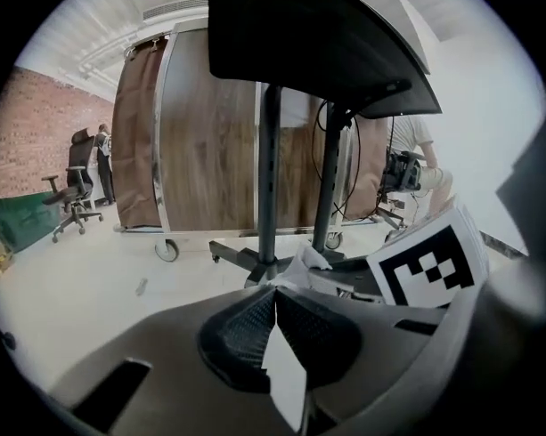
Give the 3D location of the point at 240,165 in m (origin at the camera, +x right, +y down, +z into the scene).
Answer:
(-0.114, -0.188, 0.450)

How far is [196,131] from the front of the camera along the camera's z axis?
382mm

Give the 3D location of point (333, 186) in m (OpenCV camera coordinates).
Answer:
(0.192, -0.100, 0.398)

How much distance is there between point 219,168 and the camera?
17.46 inches

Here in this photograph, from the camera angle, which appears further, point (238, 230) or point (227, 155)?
point (238, 230)

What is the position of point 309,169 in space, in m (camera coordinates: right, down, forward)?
(0.140, -0.187, 0.488)

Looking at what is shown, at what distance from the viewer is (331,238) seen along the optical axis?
0.682m

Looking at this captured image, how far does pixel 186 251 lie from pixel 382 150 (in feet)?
3.998

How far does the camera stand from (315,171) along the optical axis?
1.622 feet

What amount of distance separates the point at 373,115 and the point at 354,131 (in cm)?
16.6

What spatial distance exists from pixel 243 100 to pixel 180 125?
0.239 metres

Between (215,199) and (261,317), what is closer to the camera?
(261,317)

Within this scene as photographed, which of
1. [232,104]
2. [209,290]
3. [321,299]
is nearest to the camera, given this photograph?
[321,299]

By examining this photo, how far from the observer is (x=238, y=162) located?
0.445m

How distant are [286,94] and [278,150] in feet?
0.919

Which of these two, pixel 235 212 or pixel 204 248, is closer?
pixel 235 212

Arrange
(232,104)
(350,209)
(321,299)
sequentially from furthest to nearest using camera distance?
(350,209) > (232,104) > (321,299)

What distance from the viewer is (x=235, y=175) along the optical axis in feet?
1.511

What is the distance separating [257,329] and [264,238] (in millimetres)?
312

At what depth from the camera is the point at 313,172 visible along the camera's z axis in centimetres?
49.4

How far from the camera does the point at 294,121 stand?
1.366 ft

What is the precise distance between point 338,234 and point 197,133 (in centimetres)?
77.5

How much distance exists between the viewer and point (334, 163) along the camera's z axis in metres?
0.373
